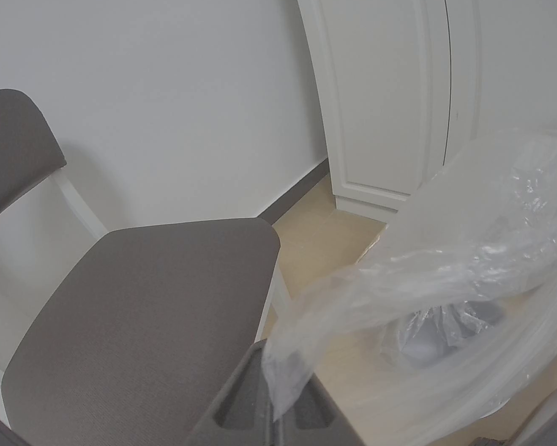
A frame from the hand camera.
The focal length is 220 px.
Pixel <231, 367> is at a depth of 138 millimeters.
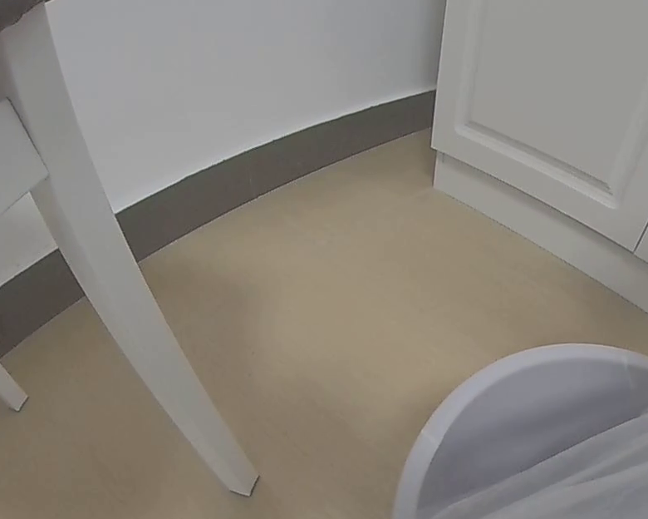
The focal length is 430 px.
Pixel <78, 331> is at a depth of 633 millimeters.
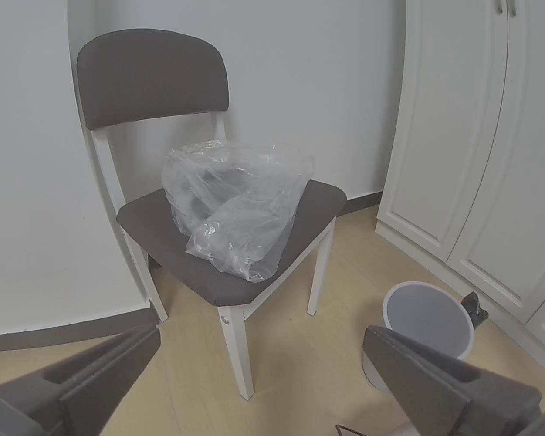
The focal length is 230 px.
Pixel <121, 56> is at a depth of 327 millimeters.
